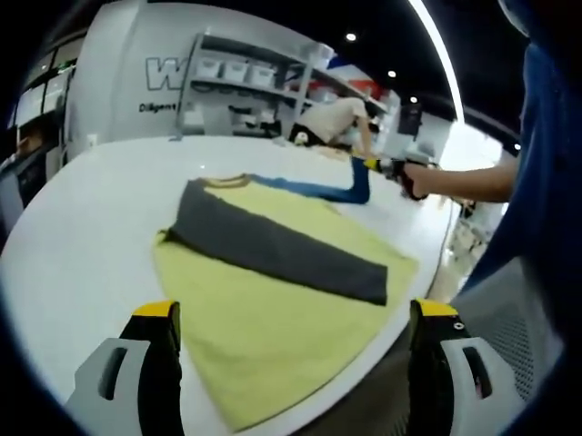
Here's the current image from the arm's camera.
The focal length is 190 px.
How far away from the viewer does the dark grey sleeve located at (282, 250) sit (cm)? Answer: 26.6
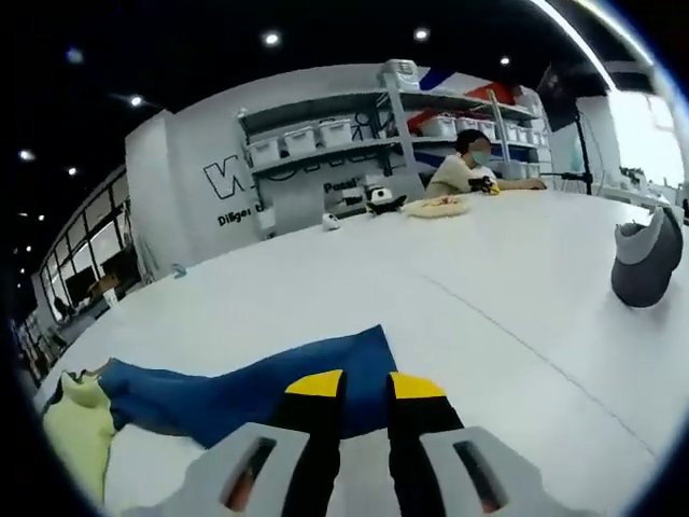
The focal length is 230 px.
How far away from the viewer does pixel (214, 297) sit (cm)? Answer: 37.2
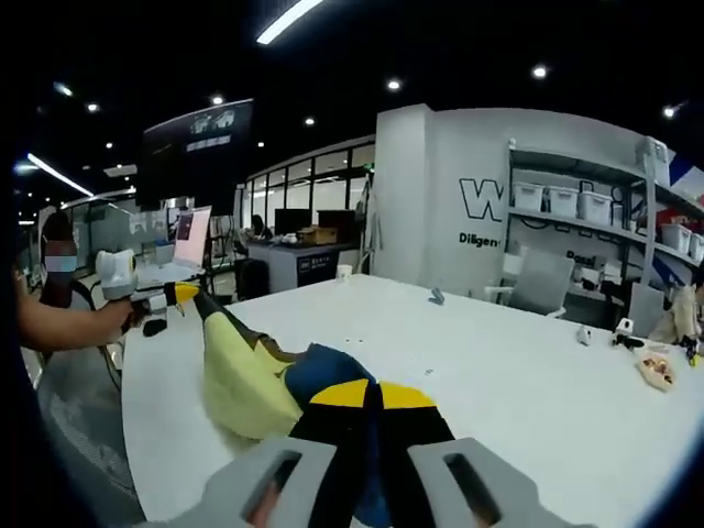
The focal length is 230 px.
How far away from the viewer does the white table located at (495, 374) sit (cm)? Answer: 44.1
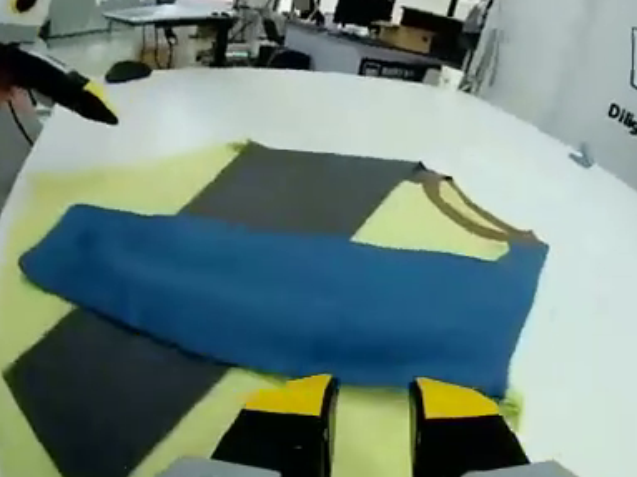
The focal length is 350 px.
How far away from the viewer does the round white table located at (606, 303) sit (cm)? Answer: 25.1
